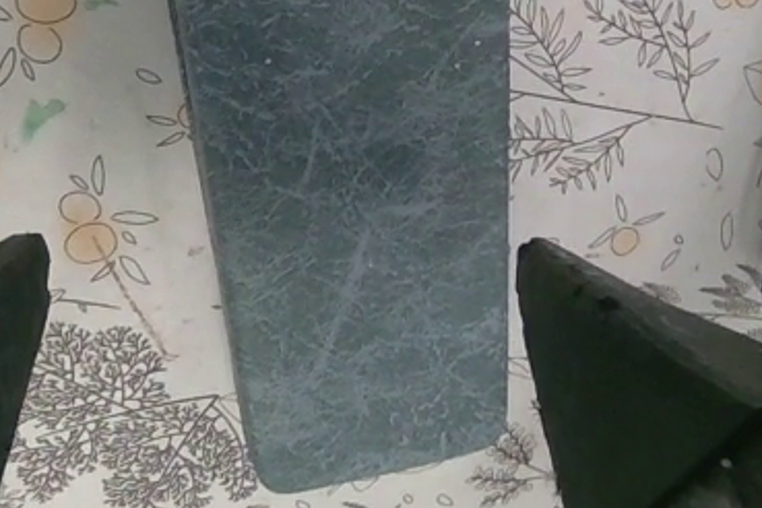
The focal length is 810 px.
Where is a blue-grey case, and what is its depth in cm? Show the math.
Location: (335, 110)
Edge pixels: (194, 150), (509, 121)
Apparent size = √((509 - 194)² + (150 - 121)²) = 316 px
Real size ≈ 6.7 cm
Distance = focal length · real size / apparent size = 810 · 6.7 / 316 = 17.2 cm
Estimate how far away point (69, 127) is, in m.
0.188
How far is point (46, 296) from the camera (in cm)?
15.4
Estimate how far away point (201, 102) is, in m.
0.157
